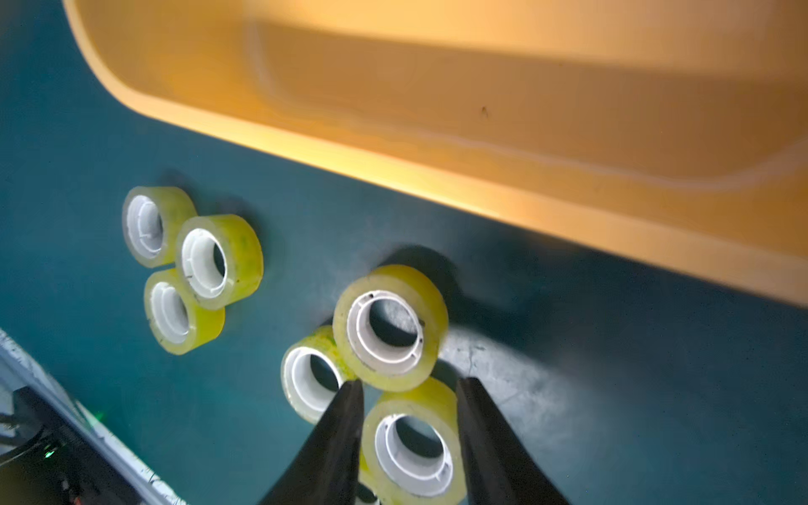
The along-axis distance from the fingertips to the end tape roll near (186, 325) works out to 7cm.
To reach the end tape roll near (186, 325), the hand has to go left.
